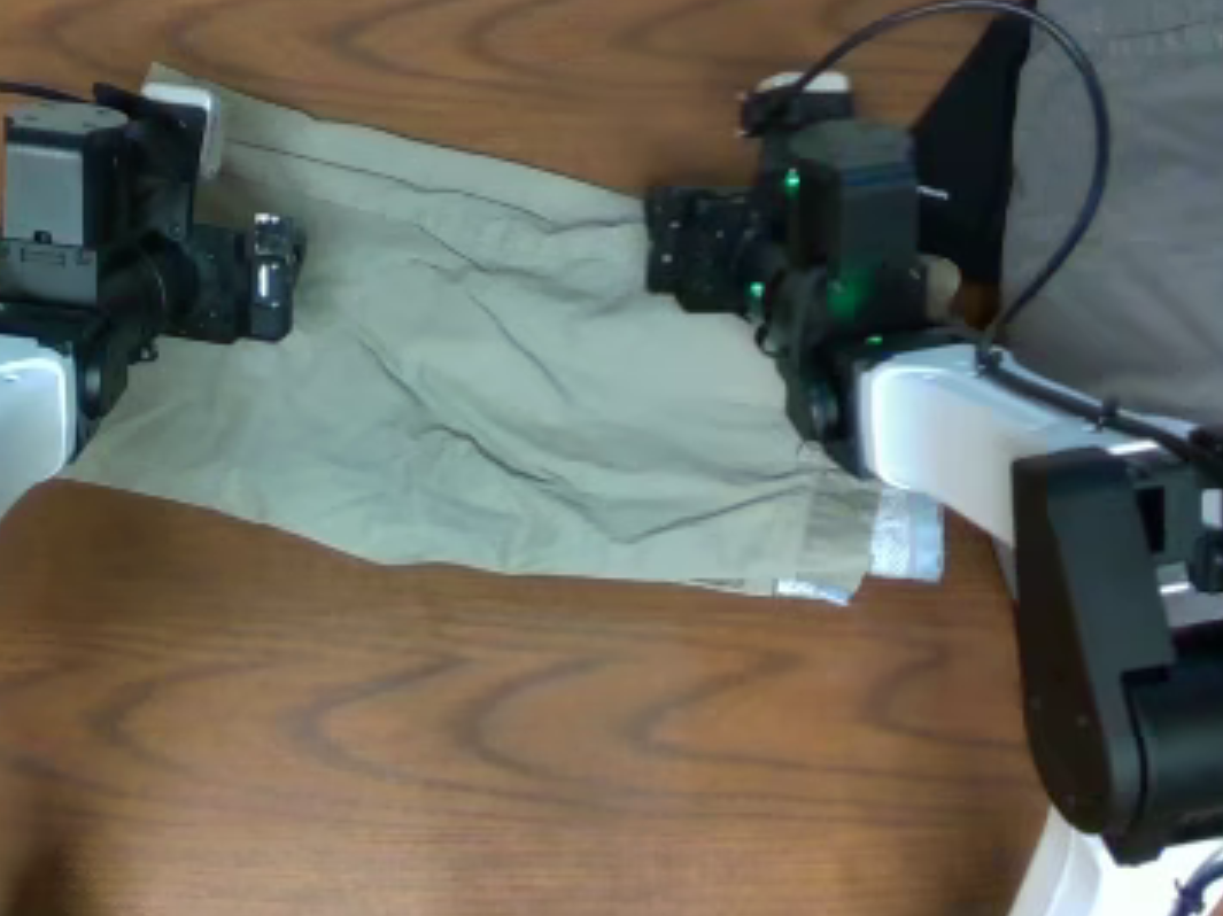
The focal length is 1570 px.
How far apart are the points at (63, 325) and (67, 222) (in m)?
0.06
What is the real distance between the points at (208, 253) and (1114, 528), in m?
0.47
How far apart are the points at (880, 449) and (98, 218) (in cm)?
36.9
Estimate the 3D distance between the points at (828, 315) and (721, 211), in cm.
12.1
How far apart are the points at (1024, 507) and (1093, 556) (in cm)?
2.9
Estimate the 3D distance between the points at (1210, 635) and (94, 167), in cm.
49.0
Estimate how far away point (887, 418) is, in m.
0.69
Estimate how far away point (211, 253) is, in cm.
82.2
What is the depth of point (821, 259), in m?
0.76
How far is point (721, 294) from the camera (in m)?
0.88
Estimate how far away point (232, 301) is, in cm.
82.8
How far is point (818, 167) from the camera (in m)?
0.74
